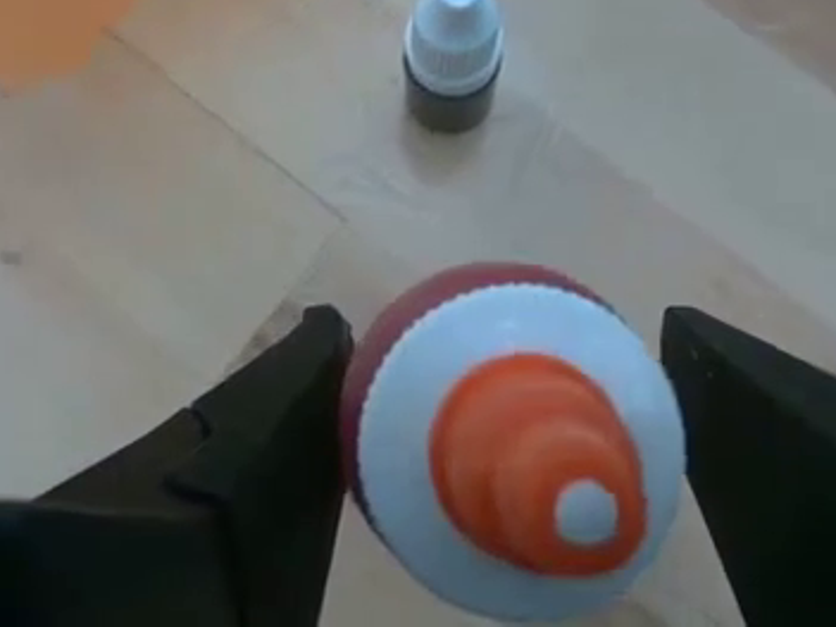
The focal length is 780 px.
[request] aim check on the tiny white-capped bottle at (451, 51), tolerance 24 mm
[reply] no
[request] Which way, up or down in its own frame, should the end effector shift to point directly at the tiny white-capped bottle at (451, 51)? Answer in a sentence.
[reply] The gripper should go up.
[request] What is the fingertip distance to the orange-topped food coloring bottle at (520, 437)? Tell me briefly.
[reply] Close to 45 mm.
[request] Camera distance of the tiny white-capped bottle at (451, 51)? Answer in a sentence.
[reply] I'd estimate 130 mm.
